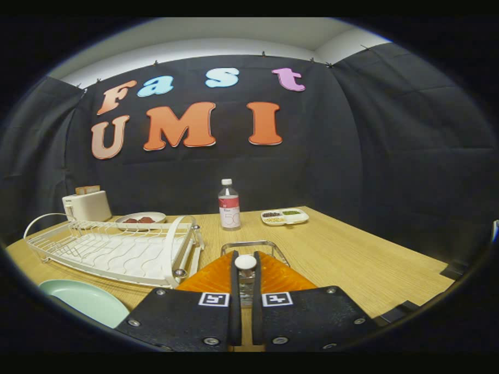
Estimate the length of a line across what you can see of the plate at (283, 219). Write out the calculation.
Actual size: about 16.2 cm
Edges: (261, 219), (307, 214)
Size in pixels = sqrt((307 - 261)^2 + (219 - 214)^2) = 46 px
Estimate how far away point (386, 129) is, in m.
0.583
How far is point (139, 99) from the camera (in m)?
0.714
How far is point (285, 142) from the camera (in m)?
0.770
